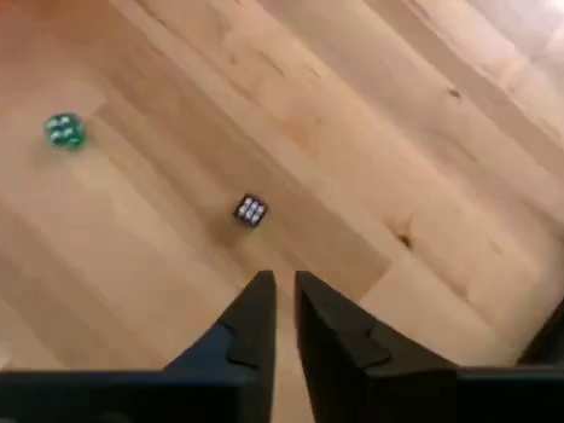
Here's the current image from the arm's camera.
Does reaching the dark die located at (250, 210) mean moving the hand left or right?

left

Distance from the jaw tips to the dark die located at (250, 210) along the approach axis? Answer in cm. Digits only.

8.5

